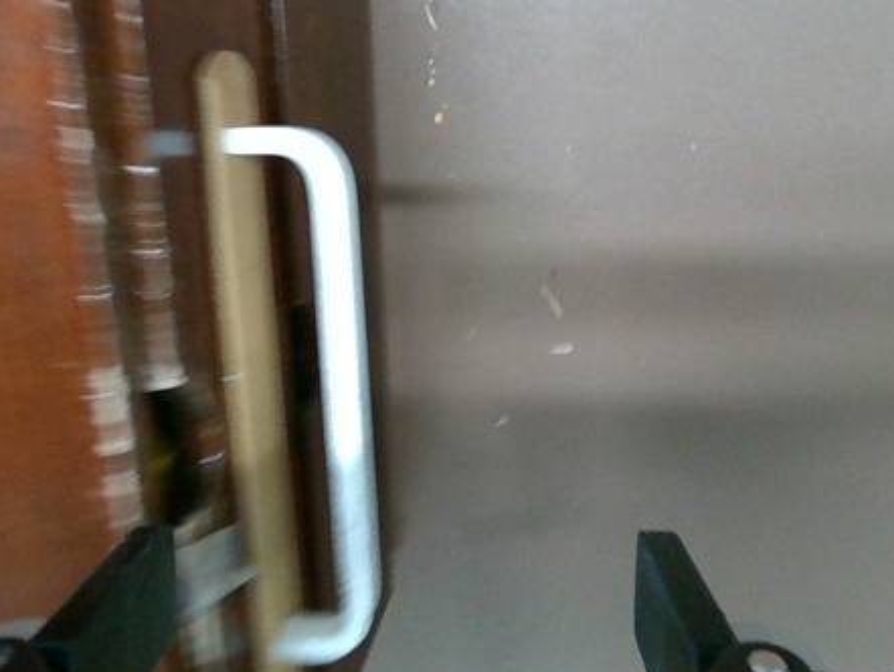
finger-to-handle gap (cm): 10.0
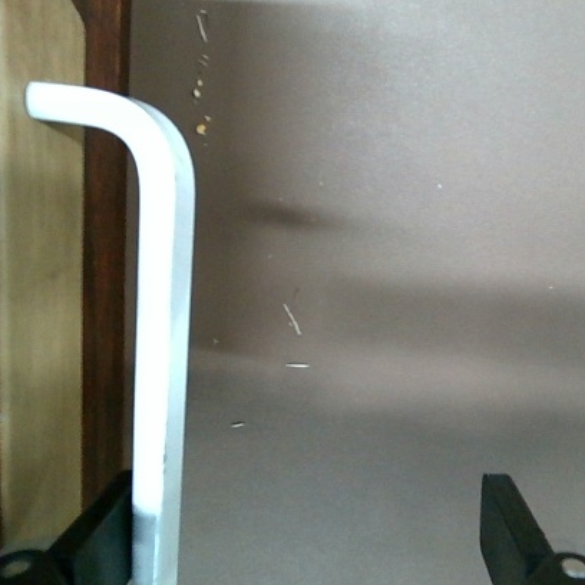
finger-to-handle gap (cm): 10.6
